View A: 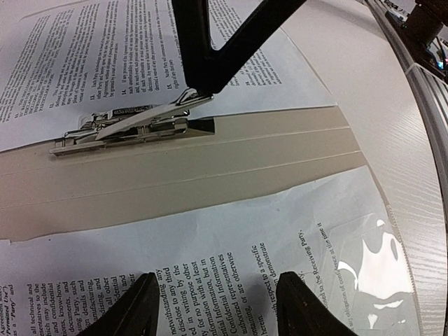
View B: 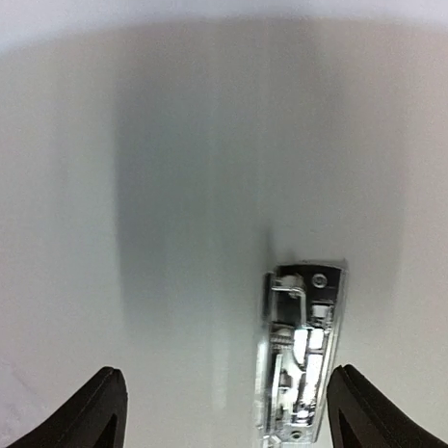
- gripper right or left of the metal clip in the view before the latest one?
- Right.
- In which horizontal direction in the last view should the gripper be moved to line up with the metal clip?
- Right.
